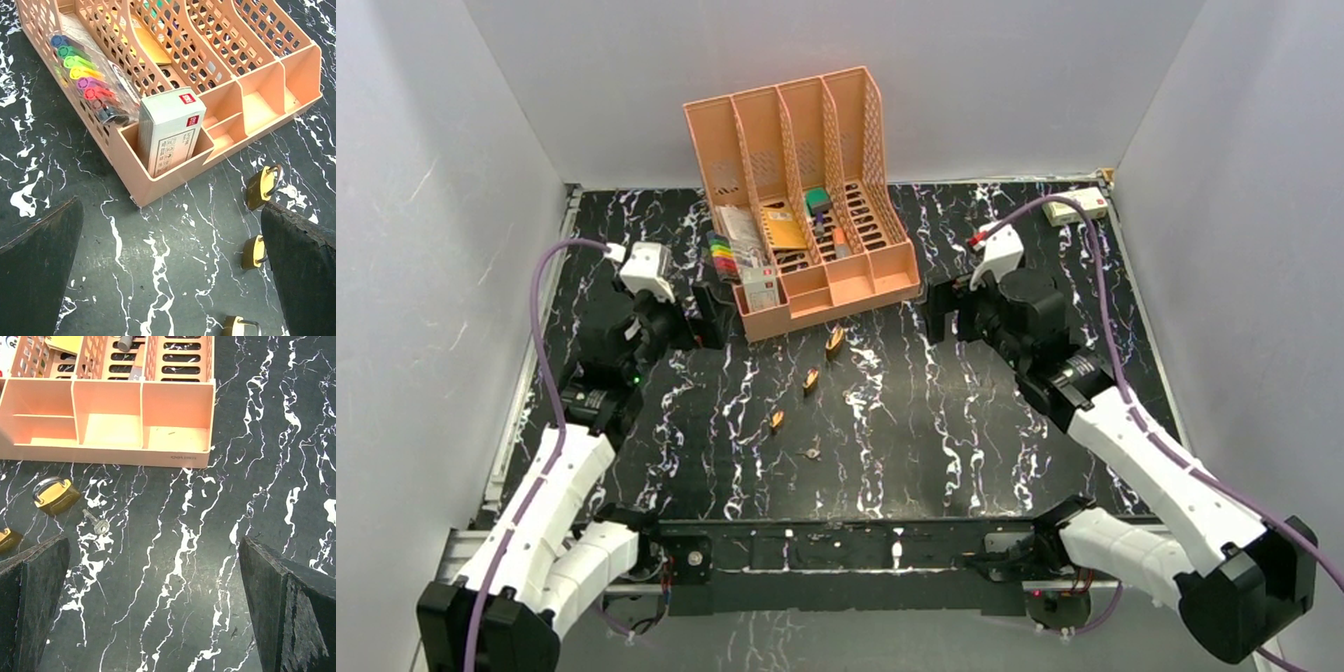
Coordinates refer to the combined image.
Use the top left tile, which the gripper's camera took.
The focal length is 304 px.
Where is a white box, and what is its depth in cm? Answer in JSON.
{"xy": [170, 136], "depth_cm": 29.0}
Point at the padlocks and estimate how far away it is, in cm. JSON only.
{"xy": [262, 188], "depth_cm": 37.2}
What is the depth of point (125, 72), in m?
0.402
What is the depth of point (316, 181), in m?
0.444
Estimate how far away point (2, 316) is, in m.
0.081
